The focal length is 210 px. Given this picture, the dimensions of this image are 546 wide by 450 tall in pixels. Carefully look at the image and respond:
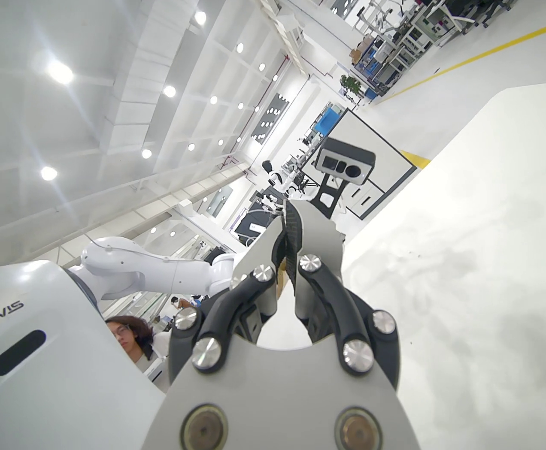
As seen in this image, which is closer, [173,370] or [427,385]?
[173,370]

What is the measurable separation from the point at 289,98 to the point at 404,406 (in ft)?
22.45

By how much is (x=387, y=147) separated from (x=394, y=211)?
5.411 ft

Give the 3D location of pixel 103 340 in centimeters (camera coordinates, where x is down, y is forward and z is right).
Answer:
(20.3, 34.5, -29.4)

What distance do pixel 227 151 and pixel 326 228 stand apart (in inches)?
272.05

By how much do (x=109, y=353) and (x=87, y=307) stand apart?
9.0 cm

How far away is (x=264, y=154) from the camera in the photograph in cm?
621.5

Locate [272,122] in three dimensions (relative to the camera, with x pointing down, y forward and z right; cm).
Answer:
(-312.3, 603.7, 4.7)

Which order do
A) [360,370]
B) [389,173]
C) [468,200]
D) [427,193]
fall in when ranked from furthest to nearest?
[389,173], [427,193], [468,200], [360,370]

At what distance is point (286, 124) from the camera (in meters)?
5.93

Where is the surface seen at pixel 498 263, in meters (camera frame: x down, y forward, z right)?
(0.046, 0.217, 0.264)

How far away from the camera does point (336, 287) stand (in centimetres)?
7.7

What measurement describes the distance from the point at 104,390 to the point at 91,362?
0.05 m

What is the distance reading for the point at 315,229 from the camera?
0.10 metres

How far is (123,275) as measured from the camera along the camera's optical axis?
19.05 inches

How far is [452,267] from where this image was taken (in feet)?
0.89

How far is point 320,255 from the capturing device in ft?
0.31

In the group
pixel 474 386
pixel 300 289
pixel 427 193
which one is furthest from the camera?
pixel 427 193

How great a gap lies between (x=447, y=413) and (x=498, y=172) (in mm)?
338

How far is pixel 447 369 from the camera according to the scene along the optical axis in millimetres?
204

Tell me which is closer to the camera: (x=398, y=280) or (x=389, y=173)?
(x=398, y=280)

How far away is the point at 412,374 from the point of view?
0.23 metres
